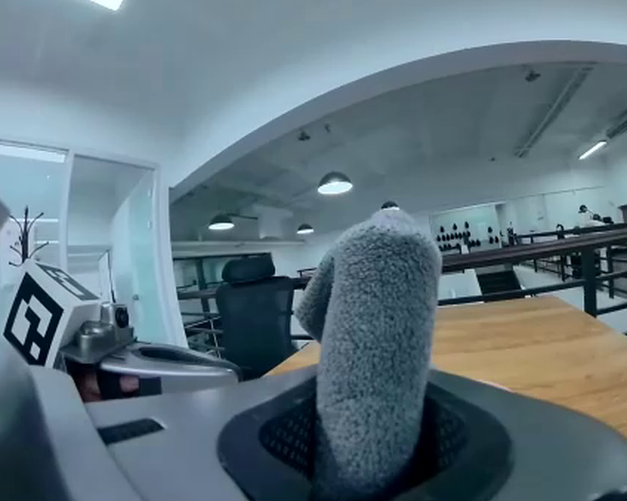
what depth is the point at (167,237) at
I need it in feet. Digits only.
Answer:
8
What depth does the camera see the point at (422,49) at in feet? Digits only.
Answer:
3
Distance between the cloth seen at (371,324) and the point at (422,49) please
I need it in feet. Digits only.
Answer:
5
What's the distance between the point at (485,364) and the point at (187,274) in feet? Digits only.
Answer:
19
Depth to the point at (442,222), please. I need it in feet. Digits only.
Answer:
17
